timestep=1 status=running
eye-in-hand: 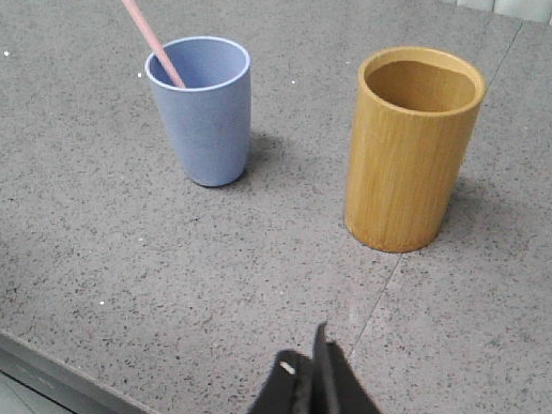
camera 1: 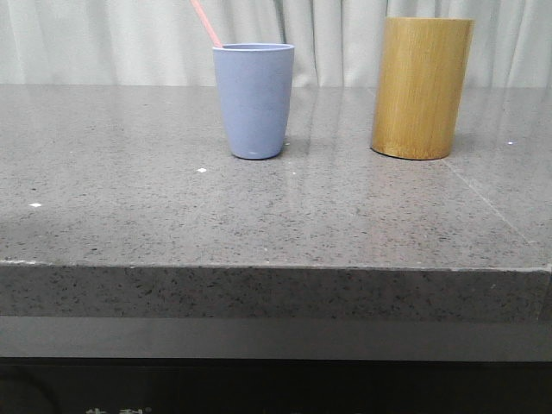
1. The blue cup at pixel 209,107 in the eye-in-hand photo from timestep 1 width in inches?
About 2.7 inches
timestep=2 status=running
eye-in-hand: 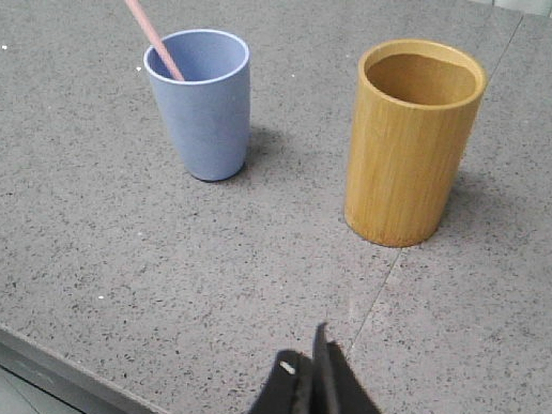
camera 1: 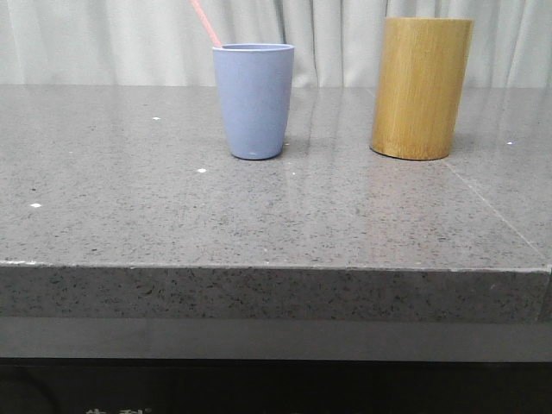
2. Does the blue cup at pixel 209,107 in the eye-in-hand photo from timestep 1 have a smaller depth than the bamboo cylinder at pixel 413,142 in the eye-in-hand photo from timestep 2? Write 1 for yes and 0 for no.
0
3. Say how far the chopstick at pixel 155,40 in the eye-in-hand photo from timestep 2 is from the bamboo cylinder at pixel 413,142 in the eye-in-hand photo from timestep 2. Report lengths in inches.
About 8.4 inches
